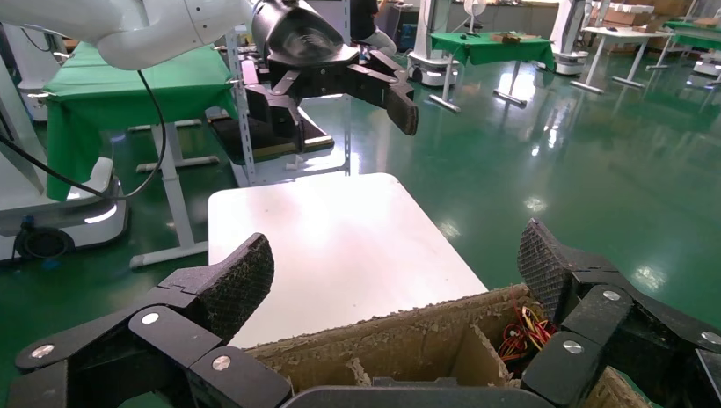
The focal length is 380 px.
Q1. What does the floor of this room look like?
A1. The floor is green and glossy, with light reflecting off it.

Q2. Let me know the depth of the table at (335, 245). (Unit: cm) Number only.
A2. 98.4

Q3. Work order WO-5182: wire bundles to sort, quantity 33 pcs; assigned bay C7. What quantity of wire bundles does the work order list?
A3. The work order lists 33 pcs.

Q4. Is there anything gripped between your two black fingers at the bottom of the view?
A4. No object is clearly gripped between them; the fingers are spread open above a cardboard box.

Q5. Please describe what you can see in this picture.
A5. Your open black gripper fingers are above a worn cardboard box with red and yellow wires in it, next to a white tabletop, with another robot arm and green-covered tables in a room with a shiny green floor.

Q6. Distance of point (225, 91) from camera < 60 cm?
A6. No.

Q7. depth of point (272, 212)
(Unit: cm) Number only.
A7. 111.2

Q8. Which is farther out, the carton at (405, 338) or point (360, 302)?
A8. point (360, 302)

